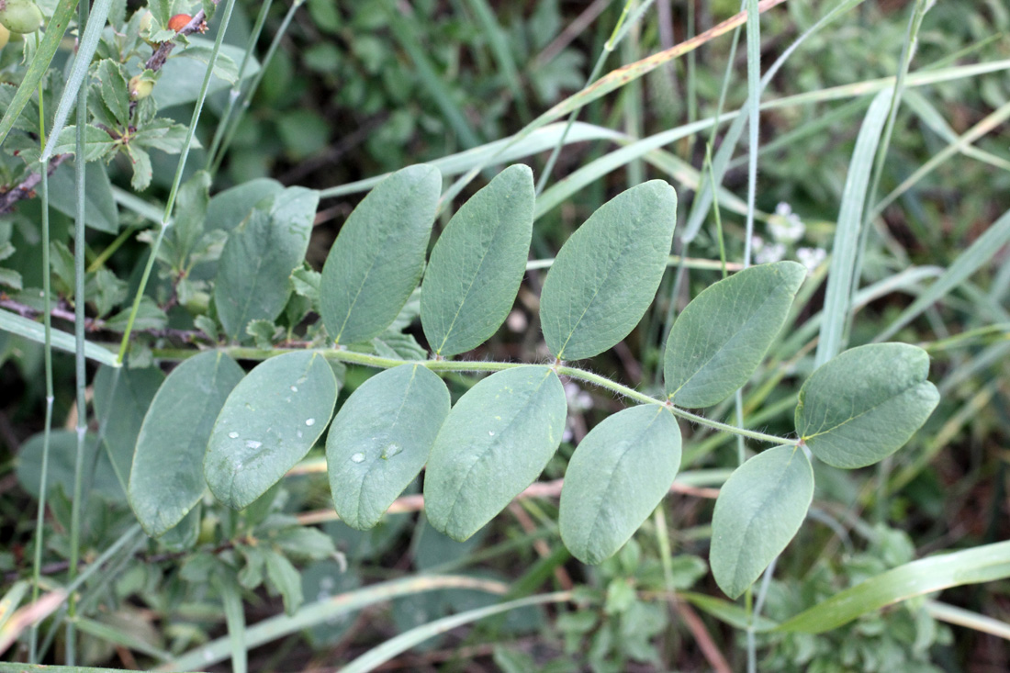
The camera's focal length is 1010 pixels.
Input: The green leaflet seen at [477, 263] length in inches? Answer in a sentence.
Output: Based on the photo, the length of the green leaflet seen at [477, 263] is estimated at 1.4 inches.
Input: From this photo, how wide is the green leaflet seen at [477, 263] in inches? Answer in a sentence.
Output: A gripper closing on the green leaflet seen at [477, 263] needs an opening of about 0.6 inches.
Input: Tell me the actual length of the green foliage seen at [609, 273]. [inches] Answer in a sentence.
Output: The actual length of the green foliage seen at [609, 273] is close to 1.3 inches.
